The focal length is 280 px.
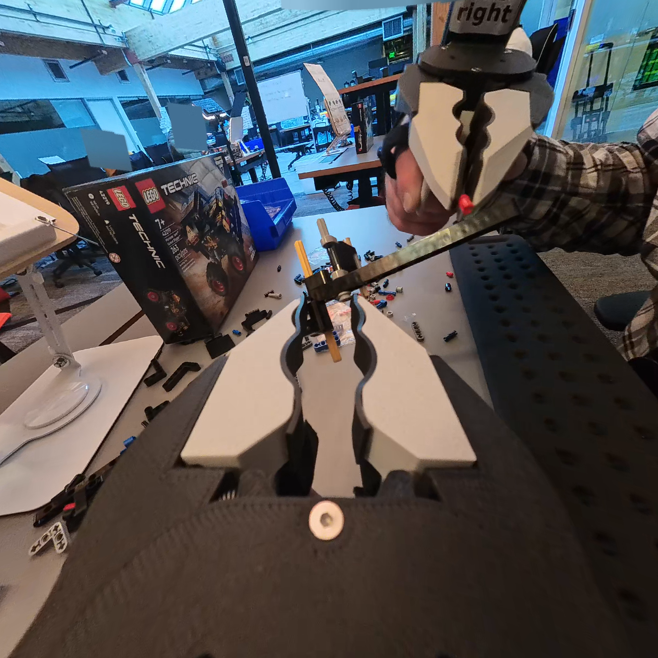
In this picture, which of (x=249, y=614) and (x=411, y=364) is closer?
(x=249, y=614)

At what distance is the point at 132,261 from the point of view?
1.003 feet

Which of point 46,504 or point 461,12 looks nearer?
point 461,12

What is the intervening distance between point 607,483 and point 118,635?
22.1cm

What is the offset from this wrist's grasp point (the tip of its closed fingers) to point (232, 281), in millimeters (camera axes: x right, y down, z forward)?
(-153, -60, 285)

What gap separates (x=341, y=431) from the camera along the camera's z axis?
9.11 inches

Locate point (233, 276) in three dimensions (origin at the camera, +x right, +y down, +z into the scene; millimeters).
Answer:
(-154, -84, 443)

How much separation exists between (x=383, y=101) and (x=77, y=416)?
118.32 inches

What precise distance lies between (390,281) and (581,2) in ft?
14.57

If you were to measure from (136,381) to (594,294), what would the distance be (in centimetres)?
182.1

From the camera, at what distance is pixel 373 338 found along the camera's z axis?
102 millimetres

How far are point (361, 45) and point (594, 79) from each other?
3.86 m

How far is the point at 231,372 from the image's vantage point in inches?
3.43

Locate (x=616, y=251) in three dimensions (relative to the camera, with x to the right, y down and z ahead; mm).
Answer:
(348, -94, 334)

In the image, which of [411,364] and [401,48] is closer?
[411,364]

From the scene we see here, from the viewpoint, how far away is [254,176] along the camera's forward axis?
3721 millimetres

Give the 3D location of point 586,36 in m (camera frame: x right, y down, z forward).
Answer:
(2.677, -3.033, 2.866)

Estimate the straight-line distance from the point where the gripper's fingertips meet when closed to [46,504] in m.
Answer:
0.29

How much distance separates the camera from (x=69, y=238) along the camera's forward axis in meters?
0.32

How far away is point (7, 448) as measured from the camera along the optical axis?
28.0 centimetres

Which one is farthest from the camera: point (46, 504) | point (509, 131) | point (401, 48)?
point (401, 48)

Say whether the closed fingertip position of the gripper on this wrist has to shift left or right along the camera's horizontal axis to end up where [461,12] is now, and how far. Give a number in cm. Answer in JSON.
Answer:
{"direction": "right", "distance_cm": 8.6}

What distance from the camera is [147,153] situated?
336.5cm

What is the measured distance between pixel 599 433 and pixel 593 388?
3.7cm

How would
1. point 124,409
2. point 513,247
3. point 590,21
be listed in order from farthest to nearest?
point 590,21 → point 513,247 → point 124,409

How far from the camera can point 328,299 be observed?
5.91 inches

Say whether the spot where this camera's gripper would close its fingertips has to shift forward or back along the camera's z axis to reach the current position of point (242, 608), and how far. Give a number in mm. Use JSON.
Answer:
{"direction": "back", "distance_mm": 112}
